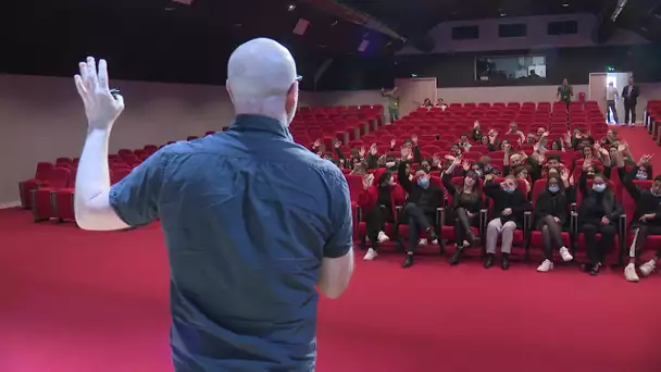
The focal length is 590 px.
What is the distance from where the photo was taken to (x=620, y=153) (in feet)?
20.2

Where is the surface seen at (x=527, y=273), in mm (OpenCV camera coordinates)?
(1762, 782, 5277)

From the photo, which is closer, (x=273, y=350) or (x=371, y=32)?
(x=273, y=350)

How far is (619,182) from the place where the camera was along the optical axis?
6273mm

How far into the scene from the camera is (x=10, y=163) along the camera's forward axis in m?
9.73

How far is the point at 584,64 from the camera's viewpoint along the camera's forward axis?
1772 cm

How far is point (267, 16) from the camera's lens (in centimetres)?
1119

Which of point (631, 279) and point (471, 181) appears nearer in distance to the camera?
point (631, 279)

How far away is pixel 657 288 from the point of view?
474cm

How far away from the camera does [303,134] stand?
12555mm

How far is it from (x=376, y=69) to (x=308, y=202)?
60.7ft

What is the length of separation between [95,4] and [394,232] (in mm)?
5364

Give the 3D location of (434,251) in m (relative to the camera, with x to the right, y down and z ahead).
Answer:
(1.09, 0.69, 6.20)

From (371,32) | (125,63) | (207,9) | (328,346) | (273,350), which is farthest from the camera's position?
(371,32)

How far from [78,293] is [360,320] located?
2419 mm

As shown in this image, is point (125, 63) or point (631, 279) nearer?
point (631, 279)

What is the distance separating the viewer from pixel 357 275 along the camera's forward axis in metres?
5.33

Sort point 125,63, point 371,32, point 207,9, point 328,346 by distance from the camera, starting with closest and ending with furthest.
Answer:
1. point 328,346
2. point 207,9
3. point 125,63
4. point 371,32

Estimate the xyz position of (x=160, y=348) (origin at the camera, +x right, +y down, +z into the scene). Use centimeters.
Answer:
(-106, 101, 368)

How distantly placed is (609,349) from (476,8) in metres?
13.9

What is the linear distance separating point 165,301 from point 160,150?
3771 mm

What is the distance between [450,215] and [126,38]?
713 centimetres

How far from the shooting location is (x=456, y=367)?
3.35m
